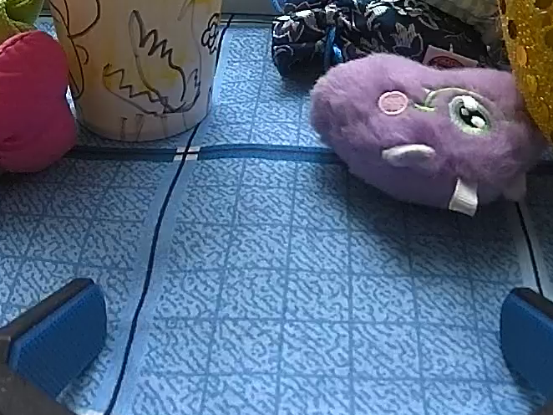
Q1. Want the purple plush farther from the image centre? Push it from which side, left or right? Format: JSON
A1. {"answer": "left"}

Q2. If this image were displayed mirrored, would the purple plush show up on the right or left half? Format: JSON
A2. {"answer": "left"}

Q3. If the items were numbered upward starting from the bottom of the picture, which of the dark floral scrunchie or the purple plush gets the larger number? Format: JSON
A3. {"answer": "the dark floral scrunchie"}

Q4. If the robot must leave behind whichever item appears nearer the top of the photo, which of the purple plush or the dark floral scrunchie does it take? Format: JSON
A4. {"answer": "the purple plush"}

